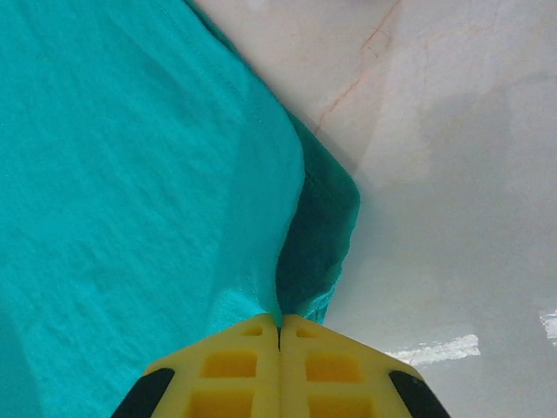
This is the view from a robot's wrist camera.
Operator: Is the spot at (507, 248) in front of the spot at (194, 131), as seen from the camera? Yes or no?
Robot: Yes.
Operator: Which is the closer of the two, the spot at (433, 58) or the spot at (211, 275)? Reply in plain English.
Robot: The spot at (433, 58), it seems.
Operator: How far is the teal cloth at (305, 226) from me, looking through this camera, in m? Roughly is fine. Reply in plain English.
Robot: Around 0.15 metres.
Operator: Which sits closer to the camera, the spot at (366, 361) or the spot at (154, 19), in this frame? Reply in plain English.
Robot: The spot at (366, 361) is closer.
Operator: At what distance from the camera does the spot at (82, 293) appear, in m? Roughly is fine. Reply in plain English.
Robot: About 0.23 metres from the camera.
Operator: Say how far the spot at (82, 293) is from the teal cloth at (305, 226). Use m. Roughly is fine. Reply in plain English.
Robot: roughly 0.18 metres
